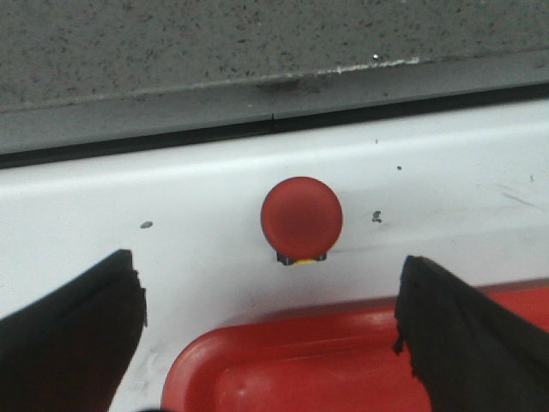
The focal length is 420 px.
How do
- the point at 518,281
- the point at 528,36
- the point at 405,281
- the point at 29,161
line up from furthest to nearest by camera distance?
1. the point at 29,161
2. the point at 518,281
3. the point at 528,36
4. the point at 405,281

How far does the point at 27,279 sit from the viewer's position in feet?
0.864

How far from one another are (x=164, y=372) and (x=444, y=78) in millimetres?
222

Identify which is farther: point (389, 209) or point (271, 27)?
point (389, 209)

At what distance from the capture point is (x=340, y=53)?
0.627 feet

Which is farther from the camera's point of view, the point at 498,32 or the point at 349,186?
the point at 349,186

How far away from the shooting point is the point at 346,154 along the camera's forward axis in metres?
0.279

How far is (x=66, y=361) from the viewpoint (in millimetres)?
75

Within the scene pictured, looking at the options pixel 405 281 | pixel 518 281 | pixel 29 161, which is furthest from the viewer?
pixel 29 161

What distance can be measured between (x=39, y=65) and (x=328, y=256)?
183mm

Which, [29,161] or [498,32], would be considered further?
[29,161]

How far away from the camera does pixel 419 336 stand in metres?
0.099

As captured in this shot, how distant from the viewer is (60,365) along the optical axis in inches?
2.89

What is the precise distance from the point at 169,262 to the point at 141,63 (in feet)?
0.410

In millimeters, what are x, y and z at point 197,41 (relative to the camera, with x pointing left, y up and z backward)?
(35, 67, -193)

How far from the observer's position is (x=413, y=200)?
0.270 metres

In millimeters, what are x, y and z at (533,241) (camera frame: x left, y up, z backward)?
(-158, -33, -260)

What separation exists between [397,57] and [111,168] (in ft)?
0.628

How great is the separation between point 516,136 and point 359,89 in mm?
137

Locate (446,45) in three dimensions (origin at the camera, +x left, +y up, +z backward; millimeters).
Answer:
(-77, 64, -191)

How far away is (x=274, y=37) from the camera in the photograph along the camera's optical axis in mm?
194

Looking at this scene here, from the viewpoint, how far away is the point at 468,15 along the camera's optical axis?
0.640 ft
